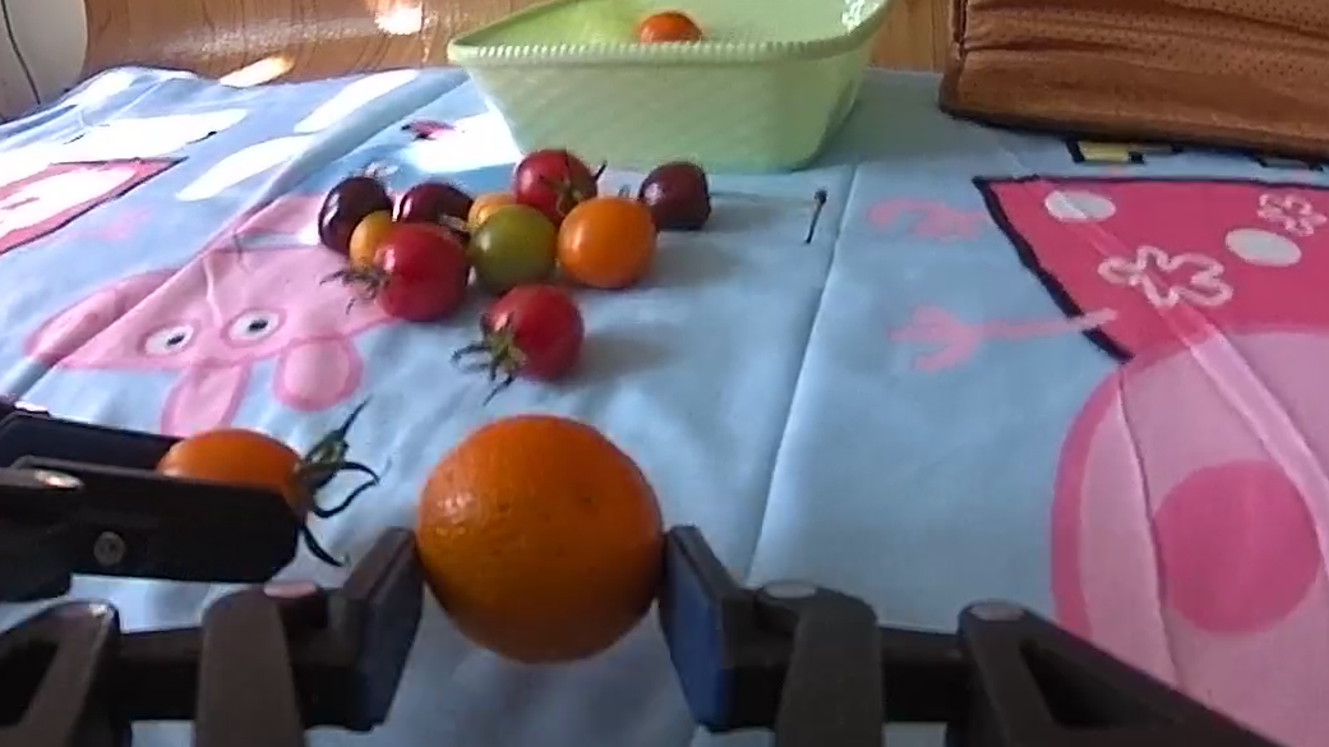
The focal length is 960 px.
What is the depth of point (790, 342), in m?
0.248
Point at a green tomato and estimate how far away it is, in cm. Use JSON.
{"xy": [511, 250], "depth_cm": 28.9}
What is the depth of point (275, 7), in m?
0.678
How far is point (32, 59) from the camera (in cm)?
79.8
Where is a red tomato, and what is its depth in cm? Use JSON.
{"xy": [554, 181], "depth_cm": 32.0}
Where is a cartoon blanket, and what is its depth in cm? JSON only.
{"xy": [1242, 418], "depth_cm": 18.3}
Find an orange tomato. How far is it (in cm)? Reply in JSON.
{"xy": [610, 234], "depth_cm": 28.1}
